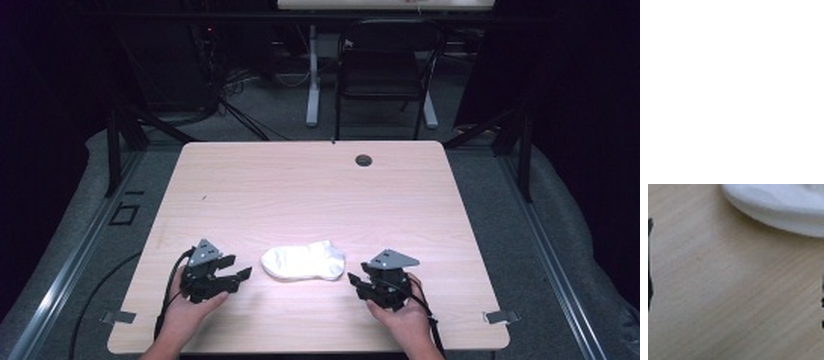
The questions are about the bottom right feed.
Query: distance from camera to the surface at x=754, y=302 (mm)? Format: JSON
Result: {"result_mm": 151}
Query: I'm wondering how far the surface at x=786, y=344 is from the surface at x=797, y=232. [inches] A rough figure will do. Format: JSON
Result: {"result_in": 2}
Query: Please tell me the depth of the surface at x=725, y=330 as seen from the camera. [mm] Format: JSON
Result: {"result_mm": 145}
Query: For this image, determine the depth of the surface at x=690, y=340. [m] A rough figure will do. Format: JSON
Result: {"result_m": 0.14}
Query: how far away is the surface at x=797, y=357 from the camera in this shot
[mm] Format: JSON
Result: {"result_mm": 145}
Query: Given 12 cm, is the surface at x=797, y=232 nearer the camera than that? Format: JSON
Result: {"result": false}
